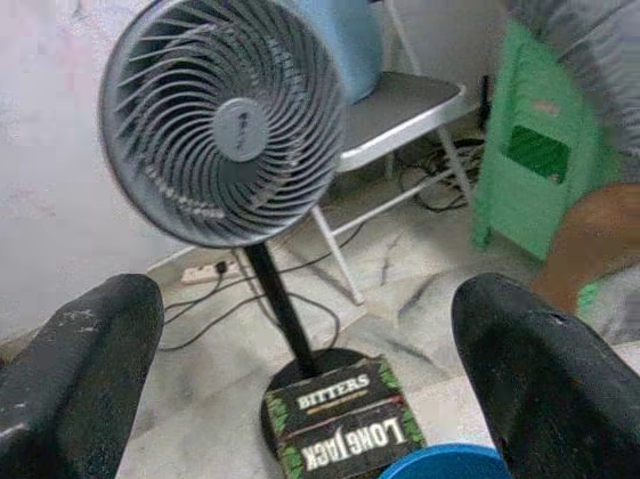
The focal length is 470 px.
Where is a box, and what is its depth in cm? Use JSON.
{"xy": [345, 422], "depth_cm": 76.9}
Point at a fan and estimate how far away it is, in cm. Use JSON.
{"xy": [223, 96], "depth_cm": 46.5}
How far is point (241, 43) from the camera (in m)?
0.458
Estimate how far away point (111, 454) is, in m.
0.076
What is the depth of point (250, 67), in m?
0.467
